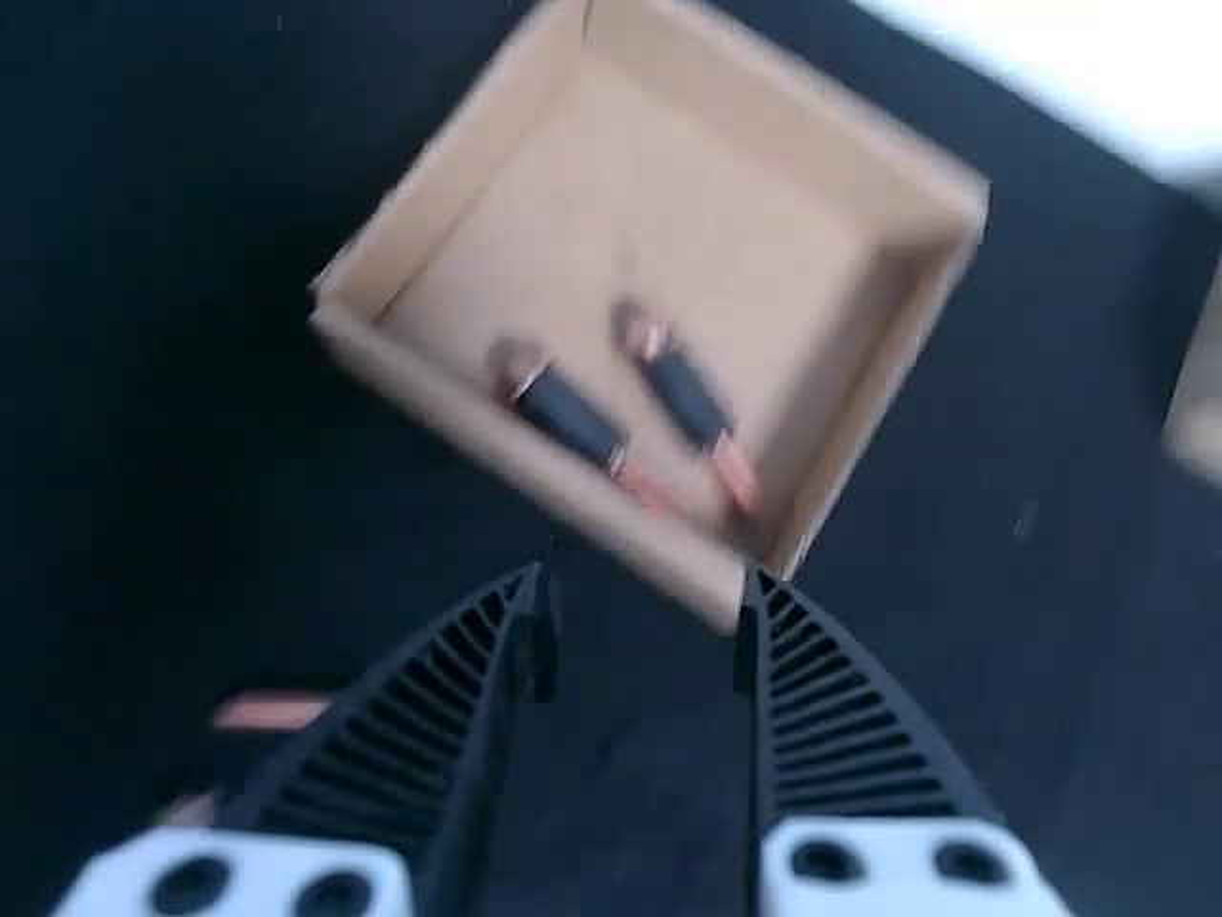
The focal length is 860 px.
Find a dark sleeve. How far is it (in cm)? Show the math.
Position in the image: (554, 405)
Endpoints: (531, 386), (612, 459)
Apparent span = sqrt((612 - 531)**2 + (459 - 386)**2) = 109 px
Real span ~ 3.4 cm
Distance = focal length * real span / apparent span = 860 * 3.4 / 109 = 26.8 cm
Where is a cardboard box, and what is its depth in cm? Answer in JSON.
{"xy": [638, 151], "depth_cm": 31.7}
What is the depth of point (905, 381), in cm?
31.0
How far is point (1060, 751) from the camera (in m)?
0.284
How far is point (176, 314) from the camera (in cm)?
28.1
